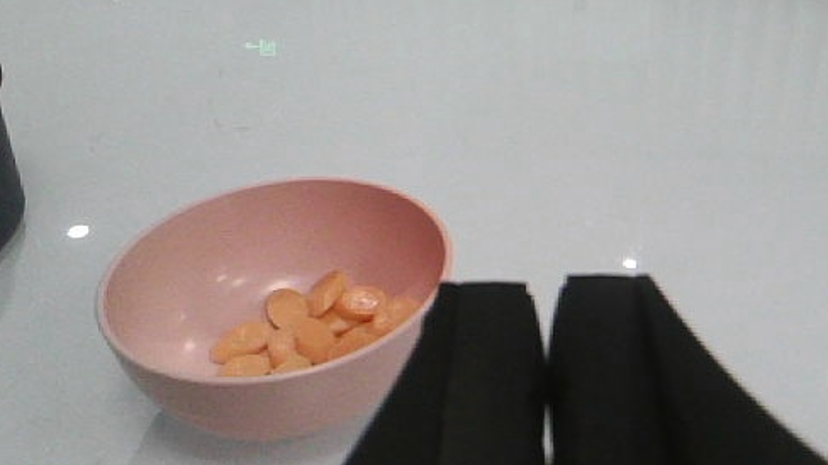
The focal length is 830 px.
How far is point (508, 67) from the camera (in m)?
0.67
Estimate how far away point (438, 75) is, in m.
0.66
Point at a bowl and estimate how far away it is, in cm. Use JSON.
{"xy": [197, 275], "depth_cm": 36.9}
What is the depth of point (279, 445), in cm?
32.5
